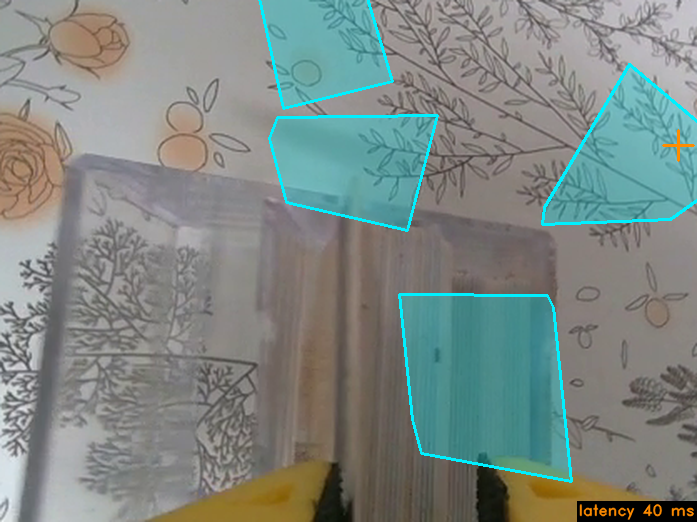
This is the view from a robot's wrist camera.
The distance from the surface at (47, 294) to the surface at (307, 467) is 4.1 inches.
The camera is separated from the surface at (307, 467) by 3.5 inches.
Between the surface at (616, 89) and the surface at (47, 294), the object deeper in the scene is the surface at (616, 89).
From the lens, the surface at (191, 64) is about 7.2 inches away.
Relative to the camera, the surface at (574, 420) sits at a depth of 7.5 inches.
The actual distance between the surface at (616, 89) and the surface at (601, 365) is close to 3.7 inches.
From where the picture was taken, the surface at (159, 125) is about 7.0 inches away.
